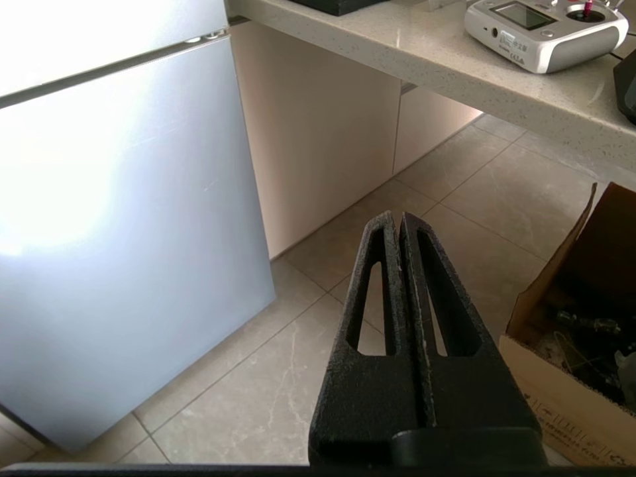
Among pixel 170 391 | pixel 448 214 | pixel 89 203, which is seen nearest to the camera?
pixel 89 203

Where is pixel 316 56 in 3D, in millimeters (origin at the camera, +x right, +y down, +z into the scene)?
(-2, -428, 1007)

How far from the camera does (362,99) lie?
47.68 inches

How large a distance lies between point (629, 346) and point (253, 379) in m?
0.957

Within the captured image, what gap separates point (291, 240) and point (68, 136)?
2.358ft

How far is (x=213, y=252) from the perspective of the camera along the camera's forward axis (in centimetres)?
98.3

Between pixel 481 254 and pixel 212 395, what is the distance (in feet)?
3.047

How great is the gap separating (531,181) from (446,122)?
415mm

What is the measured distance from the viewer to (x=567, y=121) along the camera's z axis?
45.5 cm

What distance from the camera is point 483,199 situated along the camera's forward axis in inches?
61.79

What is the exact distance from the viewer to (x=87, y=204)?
0.729m

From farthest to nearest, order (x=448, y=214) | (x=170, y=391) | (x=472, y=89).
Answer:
1. (x=448, y=214)
2. (x=170, y=391)
3. (x=472, y=89)

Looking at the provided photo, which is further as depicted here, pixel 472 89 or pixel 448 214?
pixel 448 214

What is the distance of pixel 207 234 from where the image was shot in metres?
0.944

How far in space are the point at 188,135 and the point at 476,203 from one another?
113.1 cm

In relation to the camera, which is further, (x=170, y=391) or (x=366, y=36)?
(x=170, y=391)

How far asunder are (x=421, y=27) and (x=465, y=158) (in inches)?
48.14

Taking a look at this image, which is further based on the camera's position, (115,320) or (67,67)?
(115,320)

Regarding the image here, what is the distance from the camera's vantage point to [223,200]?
93.1 cm

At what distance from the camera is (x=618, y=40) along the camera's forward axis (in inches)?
19.27

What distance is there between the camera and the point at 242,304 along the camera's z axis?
3.776 ft

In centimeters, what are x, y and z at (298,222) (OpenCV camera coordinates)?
(-5.5, -4.6, 128.5)

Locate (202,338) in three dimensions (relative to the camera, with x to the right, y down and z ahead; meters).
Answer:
(-0.287, 0.251, 1.102)
